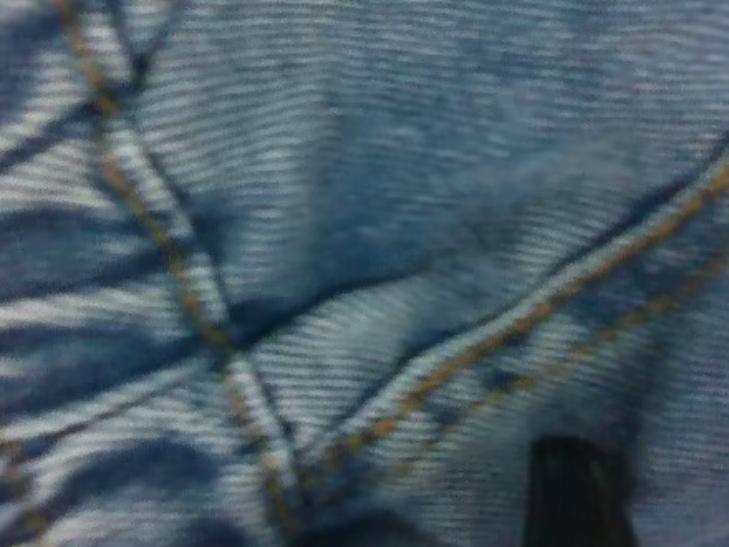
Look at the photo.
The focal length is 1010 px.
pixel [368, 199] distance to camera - 12.9 cm
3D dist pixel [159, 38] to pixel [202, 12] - 0.6 cm
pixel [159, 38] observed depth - 12.1 cm
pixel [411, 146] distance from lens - 12.7 cm
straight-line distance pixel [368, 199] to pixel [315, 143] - 1.0 cm
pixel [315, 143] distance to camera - 12.6 cm
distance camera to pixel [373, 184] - 12.9 cm
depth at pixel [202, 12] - 12.1 cm
